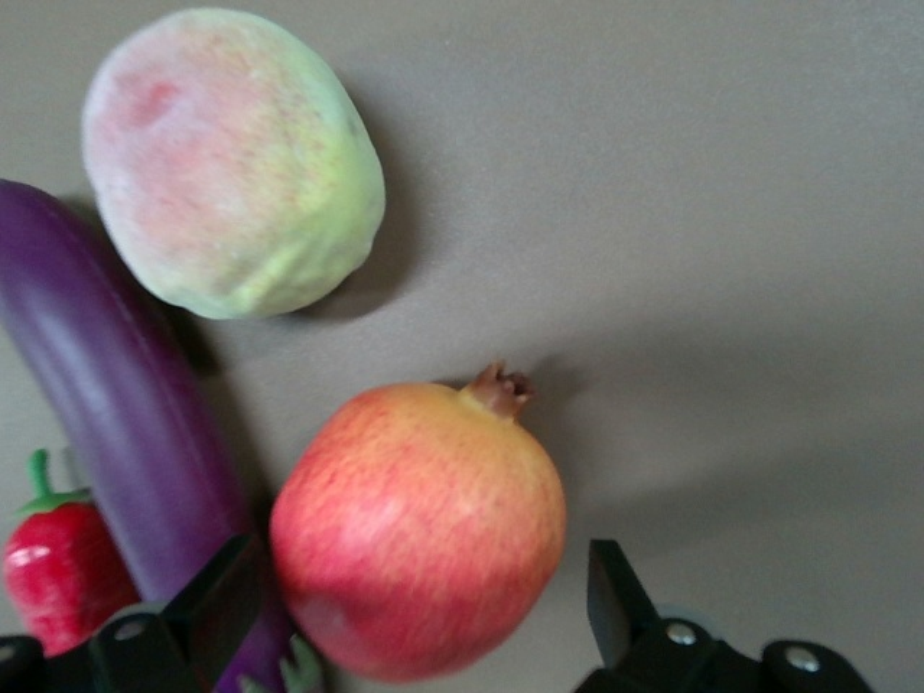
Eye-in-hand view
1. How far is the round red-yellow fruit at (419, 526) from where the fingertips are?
roughly 1.6 inches
